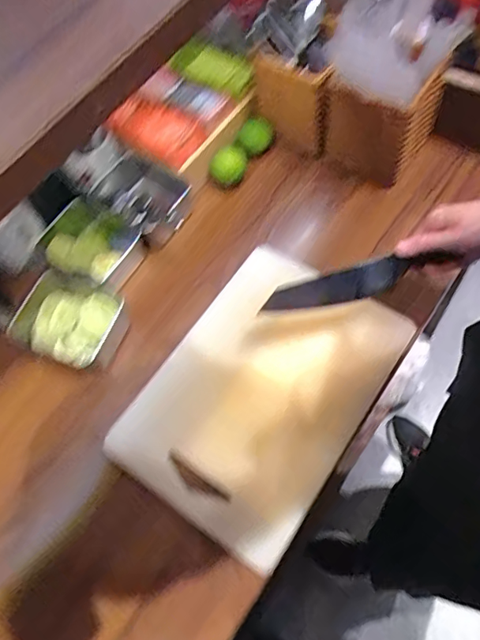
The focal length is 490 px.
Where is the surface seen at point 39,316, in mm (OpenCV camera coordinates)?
(-265, -5, 649)

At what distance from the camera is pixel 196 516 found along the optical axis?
559mm

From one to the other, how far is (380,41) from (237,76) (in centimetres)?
21.5

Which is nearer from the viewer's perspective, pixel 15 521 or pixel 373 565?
pixel 15 521

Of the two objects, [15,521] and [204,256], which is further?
[204,256]

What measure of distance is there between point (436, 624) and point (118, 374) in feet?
3.266

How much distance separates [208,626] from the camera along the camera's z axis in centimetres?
50.4

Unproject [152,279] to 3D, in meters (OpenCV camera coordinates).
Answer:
(-0.125, -0.058, 0.704)

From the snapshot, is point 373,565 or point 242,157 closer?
point 242,157

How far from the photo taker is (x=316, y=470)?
0.565 m

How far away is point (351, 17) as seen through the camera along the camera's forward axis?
2.048ft

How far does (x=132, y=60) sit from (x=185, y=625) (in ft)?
1.795

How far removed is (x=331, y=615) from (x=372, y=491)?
30.3cm

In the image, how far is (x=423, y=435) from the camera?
1233mm

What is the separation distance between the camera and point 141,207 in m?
0.734

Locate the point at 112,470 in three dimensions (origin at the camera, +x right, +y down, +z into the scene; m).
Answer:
(-0.152, 0.179, 0.584)

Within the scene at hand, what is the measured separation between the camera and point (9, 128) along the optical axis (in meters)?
0.389

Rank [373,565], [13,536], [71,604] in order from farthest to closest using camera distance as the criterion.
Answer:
[373,565], [13,536], [71,604]

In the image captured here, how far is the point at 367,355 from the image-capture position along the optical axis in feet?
2.016

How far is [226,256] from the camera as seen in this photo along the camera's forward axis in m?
0.710

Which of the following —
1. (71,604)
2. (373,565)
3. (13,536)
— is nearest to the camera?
(71,604)

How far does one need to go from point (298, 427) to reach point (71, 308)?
327 mm

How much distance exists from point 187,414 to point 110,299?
0.187 m
